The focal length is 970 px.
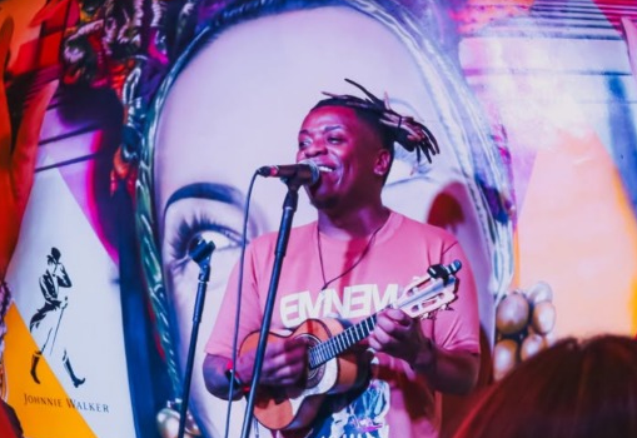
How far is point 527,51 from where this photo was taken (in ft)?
9.97

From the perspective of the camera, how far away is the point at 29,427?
3610 mm

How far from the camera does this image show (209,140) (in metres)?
3.31

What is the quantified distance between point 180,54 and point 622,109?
147cm

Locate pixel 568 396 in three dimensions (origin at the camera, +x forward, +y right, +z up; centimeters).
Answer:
(98, 25, -18)

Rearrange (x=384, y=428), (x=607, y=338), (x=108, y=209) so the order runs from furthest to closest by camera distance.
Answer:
1. (x=108, y=209)
2. (x=384, y=428)
3. (x=607, y=338)

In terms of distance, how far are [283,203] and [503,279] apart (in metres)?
0.73

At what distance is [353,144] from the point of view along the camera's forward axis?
3078mm

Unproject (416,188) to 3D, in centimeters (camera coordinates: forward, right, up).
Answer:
(303, 30, 9)

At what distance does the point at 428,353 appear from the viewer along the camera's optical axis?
112 inches

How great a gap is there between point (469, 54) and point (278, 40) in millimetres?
639

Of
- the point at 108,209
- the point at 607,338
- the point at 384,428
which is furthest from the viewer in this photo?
the point at 108,209

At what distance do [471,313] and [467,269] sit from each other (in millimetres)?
133

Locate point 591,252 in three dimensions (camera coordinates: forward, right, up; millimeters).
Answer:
(2953, 817, -100)

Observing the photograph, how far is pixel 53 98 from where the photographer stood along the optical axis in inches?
143

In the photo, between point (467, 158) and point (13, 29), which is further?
point (13, 29)

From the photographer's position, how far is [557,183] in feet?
9.76

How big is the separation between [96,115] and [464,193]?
54.8 inches

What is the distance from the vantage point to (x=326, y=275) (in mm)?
3028

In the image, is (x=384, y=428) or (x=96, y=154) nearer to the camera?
(x=384, y=428)

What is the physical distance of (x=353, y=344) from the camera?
284 cm

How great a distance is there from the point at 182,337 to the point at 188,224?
39 cm

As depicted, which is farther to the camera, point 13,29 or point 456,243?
point 13,29
